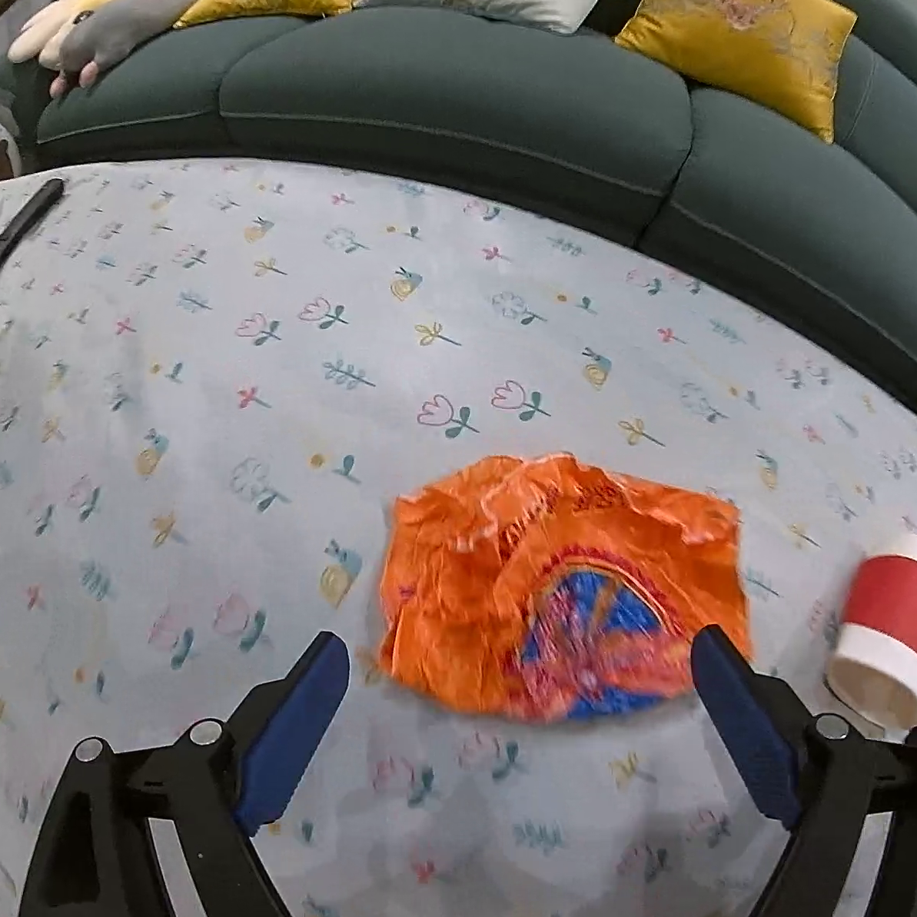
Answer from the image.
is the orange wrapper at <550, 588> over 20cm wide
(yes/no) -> No.
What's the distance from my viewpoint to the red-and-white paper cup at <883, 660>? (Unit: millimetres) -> 145mm.
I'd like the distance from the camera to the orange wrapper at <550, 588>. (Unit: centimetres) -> 14.8cm.
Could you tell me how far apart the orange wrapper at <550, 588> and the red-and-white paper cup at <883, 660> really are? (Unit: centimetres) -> 14.8cm.
